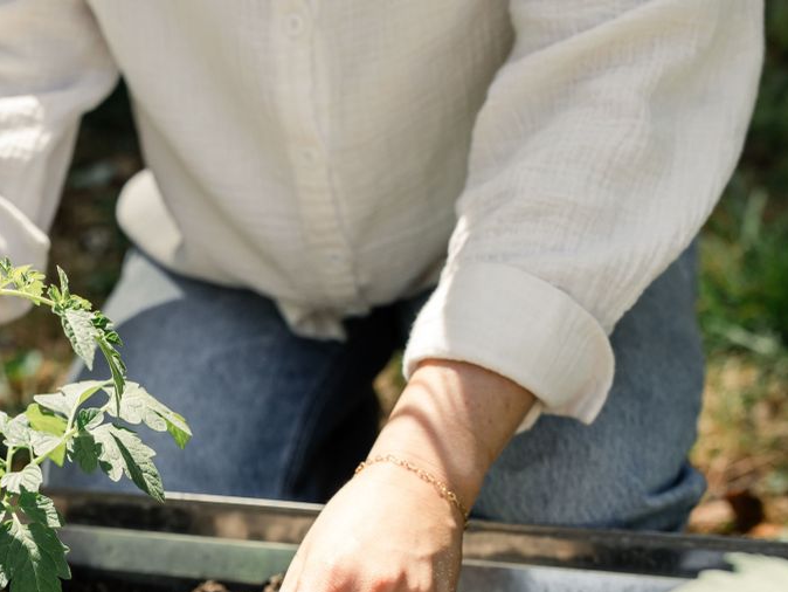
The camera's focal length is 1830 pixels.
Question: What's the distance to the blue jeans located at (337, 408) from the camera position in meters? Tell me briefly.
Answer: It's roughly 1.236 m from the lens.

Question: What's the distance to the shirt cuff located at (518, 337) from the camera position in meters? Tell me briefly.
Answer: It's roughly 0.922 m from the lens.

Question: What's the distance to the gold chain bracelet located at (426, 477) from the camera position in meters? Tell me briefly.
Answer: It's roughly 0.880 m from the lens.

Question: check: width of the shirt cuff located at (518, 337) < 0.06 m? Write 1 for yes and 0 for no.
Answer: 0

